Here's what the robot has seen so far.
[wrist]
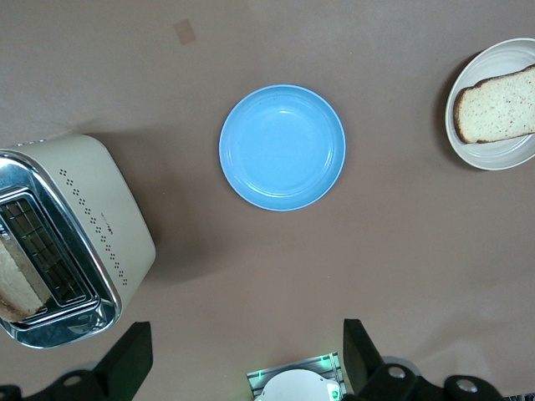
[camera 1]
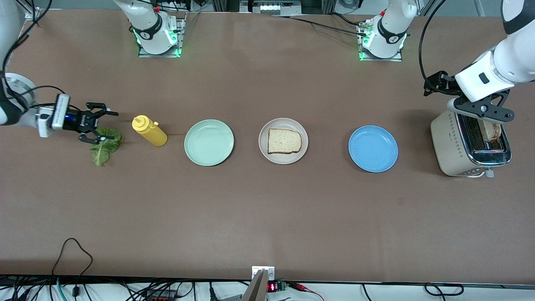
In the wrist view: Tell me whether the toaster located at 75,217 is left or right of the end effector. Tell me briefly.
Left, that's it.
